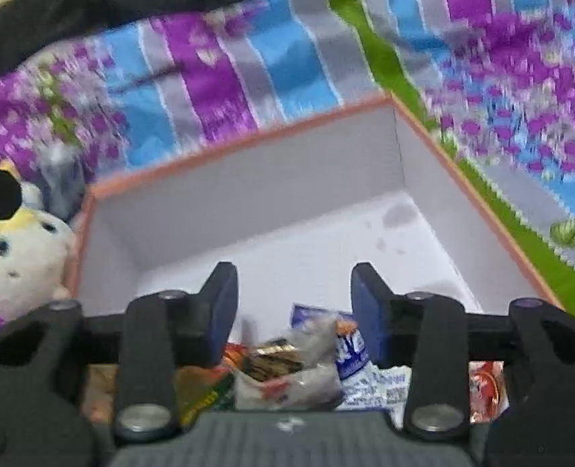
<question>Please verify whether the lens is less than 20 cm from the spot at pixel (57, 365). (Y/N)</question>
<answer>Y</answer>
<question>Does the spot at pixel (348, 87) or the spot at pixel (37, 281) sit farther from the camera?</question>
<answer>It's the spot at pixel (348, 87).</answer>
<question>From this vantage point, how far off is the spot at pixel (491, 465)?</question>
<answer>Roughly 5.0 cm.</answer>
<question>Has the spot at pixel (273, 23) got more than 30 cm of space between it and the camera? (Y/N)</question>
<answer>Y</answer>
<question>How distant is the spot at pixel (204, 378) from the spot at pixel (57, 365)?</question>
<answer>Roughly 26.7 cm.</answer>
